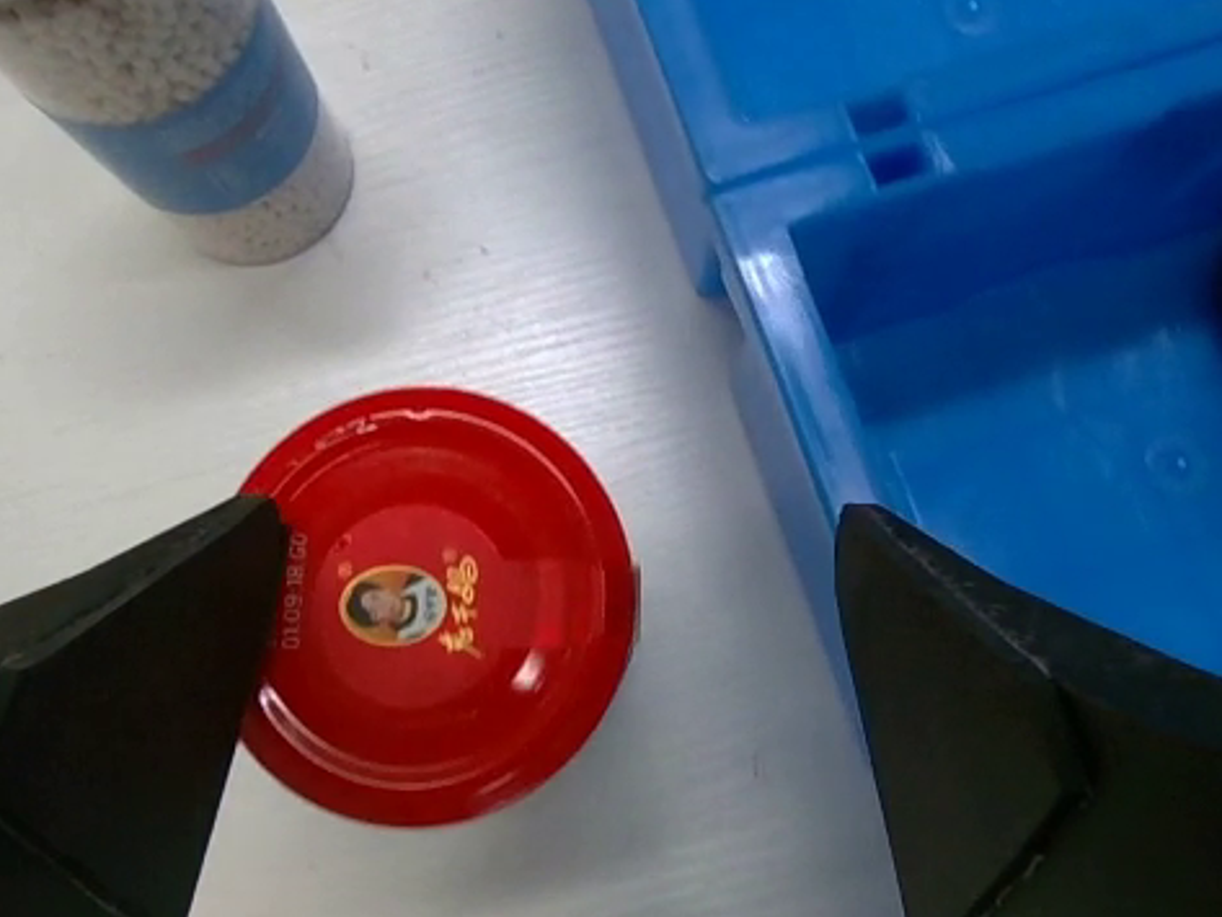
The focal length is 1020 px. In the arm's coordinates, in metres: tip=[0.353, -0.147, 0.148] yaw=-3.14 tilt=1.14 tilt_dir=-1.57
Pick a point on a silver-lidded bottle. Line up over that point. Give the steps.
Silver-lidded bottle: at (91, 24)
Going straight down, the gripper lands at: (552, 527)
Error right in the picture ~ -0.088 m
Error up in the picture ~ 0.095 m
Picture right, in the arm's axes = (cos(yaw), sin(yaw)) = (cos(-3.14), sin(-3.14)) = (-1.000, -0.002)
Picture up, in the arm's axes = (-sin(yaw), cos(yaw)) = (0.002, -1.000)
Move = error right * picture right + error up * picture up = -0.088 * (-1.000, -0.002) + 0.095 * (0.002, -1.000) = (0.088, -0.095) m
Goal = tip + move = (0.353, -0.147) + (0.088, -0.095) = (0.441, -0.242) m
Distance to move = sqrt(0.088**2 + (-0.095)**2) = 0.129 m
Already lined up (within 0.02 m)? 0.129 >= 0.02, so no
